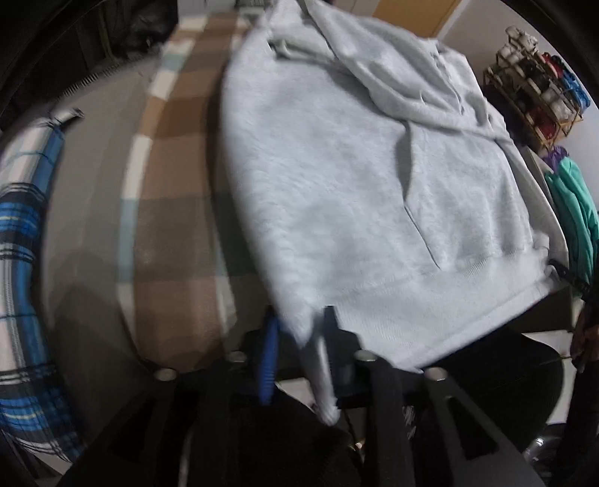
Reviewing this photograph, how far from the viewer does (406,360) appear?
132 millimetres

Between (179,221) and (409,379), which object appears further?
(179,221)

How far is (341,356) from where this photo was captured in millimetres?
79

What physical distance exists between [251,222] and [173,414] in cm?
9.7

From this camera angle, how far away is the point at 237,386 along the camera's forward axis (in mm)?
67

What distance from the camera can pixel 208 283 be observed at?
0.452ft

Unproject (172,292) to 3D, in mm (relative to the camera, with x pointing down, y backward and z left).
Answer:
(24, -132, 82)

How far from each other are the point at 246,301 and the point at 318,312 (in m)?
0.051

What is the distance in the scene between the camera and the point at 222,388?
2.43 inches

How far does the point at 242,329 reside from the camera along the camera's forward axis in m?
0.136

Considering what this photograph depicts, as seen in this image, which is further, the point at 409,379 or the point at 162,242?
the point at 162,242

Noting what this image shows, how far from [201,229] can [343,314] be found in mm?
106

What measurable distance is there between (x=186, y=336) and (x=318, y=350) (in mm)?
85

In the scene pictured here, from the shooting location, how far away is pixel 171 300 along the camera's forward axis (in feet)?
0.427

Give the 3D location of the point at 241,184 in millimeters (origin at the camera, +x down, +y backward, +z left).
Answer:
(-40, -123, 32)

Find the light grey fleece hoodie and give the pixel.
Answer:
(356,195)

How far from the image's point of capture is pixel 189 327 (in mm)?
129
